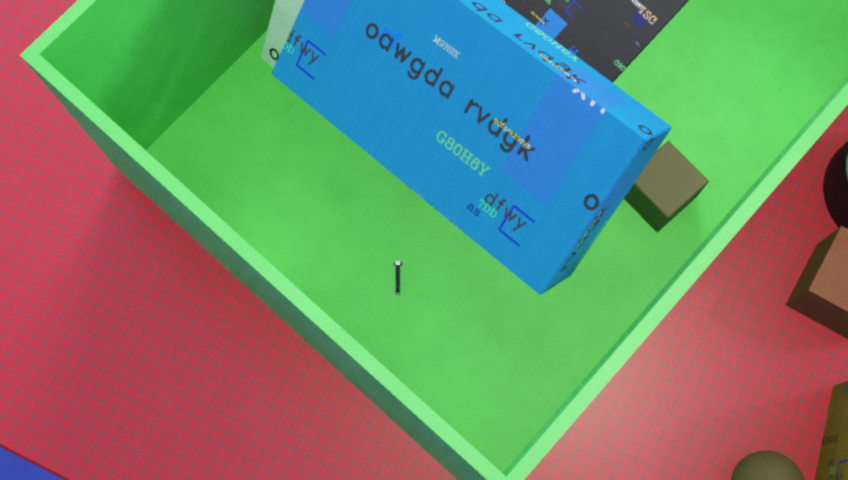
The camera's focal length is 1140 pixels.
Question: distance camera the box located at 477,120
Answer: In this image, the depth of the box located at 477,120 is roughly 52.6 cm.

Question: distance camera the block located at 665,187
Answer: In this image, the depth of the block located at 665,187 is roughly 65.4 cm.

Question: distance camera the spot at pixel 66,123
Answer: In this image, the depth of the spot at pixel 66,123 is roughly 70.3 cm.

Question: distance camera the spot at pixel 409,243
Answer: In this image, the depth of the spot at pixel 409,243 is roughly 68.0 cm.

